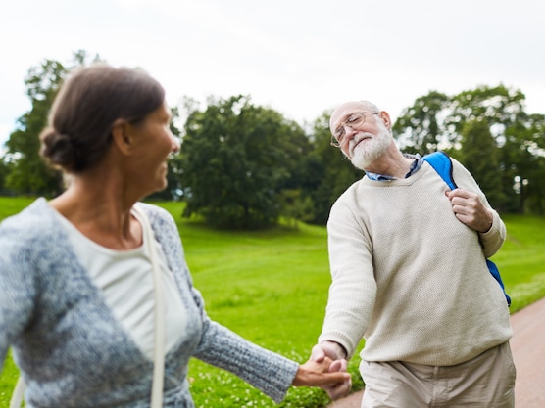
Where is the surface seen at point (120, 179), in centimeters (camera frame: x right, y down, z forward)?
(-44, -7, 165)

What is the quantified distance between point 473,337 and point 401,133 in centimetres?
5574

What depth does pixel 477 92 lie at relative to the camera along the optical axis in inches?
2511

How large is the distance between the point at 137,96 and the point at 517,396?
5.93 m

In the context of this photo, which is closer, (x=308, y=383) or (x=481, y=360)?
(x=308, y=383)

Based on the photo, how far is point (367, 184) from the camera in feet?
9.67

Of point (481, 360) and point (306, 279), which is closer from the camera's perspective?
point (481, 360)

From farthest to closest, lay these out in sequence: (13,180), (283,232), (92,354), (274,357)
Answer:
(13,180) > (283,232) > (274,357) > (92,354)

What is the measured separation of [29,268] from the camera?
140 cm

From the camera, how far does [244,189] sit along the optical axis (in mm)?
46410

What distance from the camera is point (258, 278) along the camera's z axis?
1828 cm

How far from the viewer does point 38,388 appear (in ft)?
5.02

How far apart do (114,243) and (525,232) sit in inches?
2044

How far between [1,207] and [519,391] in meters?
47.6

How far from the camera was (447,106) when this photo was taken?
6281 centimetres

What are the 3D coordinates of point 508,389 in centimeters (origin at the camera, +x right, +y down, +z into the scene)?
(117, 92, 282)

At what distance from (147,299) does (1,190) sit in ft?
220

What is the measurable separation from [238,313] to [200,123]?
3614 centimetres

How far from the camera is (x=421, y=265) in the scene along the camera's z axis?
2673 mm

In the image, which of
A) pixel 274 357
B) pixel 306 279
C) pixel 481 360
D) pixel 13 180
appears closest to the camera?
pixel 274 357

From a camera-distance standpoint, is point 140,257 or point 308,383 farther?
point 308,383

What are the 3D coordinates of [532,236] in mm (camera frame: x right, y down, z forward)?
(21632, 2688, 47213)

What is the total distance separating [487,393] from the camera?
2.74 metres
